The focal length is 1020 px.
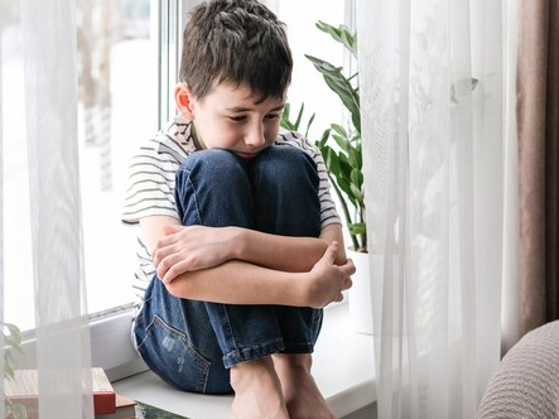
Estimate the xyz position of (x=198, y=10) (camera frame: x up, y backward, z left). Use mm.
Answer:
(316, -1618, 129)

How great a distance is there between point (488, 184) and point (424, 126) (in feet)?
0.81

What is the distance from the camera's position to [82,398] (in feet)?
3.78

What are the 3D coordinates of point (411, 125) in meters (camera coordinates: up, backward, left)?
(0.14, -1.69, -0.22)

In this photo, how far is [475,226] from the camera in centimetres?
188

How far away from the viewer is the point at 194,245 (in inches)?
57.6

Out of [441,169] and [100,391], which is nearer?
[100,391]

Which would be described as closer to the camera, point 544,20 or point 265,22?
point 265,22

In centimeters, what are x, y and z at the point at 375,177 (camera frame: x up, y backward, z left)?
(5, -164, -15)

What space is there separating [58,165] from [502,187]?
40.9 inches

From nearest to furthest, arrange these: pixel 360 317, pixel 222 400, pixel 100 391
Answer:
pixel 100 391 < pixel 222 400 < pixel 360 317

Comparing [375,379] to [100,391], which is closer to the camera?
[100,391]

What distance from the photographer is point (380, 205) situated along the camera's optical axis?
164 cm

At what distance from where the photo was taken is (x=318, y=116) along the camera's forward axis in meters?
2.35

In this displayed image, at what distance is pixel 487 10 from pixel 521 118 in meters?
0.40

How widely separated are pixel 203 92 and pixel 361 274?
2.07 feet

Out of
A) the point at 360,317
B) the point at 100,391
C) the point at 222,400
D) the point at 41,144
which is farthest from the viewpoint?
the point at 360,317

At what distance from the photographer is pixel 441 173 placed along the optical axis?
1737 mm

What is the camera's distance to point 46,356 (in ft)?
3.65

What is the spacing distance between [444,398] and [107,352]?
0.59 m

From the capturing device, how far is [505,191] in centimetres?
213

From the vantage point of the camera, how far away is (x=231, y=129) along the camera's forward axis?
61.8 inches

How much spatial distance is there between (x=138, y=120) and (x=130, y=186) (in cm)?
30
